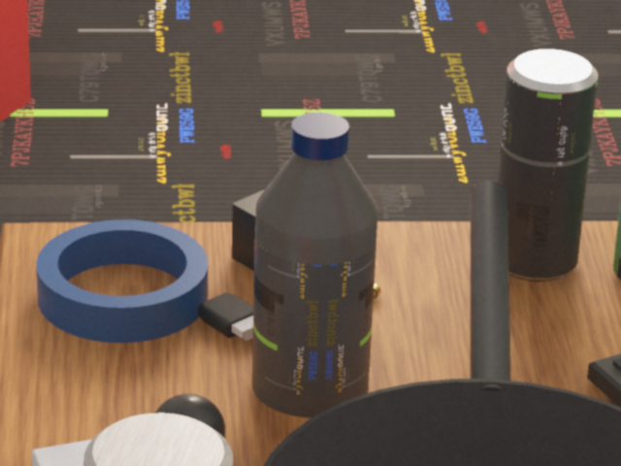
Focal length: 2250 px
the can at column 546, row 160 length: 0.14 m
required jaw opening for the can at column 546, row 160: 0.05 m
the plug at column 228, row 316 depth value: 1.30 m
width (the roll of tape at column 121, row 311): 0.10 m
